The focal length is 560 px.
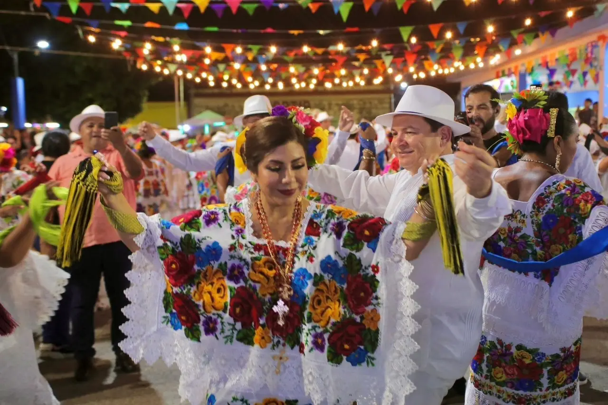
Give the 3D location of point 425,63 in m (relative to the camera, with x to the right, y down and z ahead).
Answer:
(3.64, -4.14, 16.81)

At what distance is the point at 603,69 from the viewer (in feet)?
40.1

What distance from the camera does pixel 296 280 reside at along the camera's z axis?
7.22 ft

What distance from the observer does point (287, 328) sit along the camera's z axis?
2203mm

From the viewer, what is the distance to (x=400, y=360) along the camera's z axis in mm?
2047

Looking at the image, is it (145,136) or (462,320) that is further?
(145,136)

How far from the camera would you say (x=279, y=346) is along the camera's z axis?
2.21m

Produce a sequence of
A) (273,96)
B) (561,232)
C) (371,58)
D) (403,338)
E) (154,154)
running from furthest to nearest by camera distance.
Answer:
(273,96) → (371,58) → (154,154) → (561,232) → (403,338)

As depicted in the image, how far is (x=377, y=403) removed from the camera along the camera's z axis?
2.08 metres

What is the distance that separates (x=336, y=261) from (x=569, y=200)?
113 cm

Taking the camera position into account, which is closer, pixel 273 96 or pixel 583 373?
pixel 583 373

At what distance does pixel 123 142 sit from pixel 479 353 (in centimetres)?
293

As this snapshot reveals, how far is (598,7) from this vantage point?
1065 centimetres

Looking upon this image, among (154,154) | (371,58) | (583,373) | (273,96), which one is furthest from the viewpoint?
(273,96)

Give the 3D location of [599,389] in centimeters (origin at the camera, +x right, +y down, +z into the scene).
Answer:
(213, 135, 406)

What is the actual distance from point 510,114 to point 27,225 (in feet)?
7.74

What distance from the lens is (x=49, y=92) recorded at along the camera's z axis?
20766mm

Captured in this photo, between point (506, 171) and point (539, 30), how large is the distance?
10.3 meters

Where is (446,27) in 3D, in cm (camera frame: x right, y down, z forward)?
(324, -398, 1280)

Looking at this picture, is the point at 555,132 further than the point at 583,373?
No

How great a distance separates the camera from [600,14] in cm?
1105

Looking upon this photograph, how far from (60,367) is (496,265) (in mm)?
3673

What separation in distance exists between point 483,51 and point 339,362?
13.1m
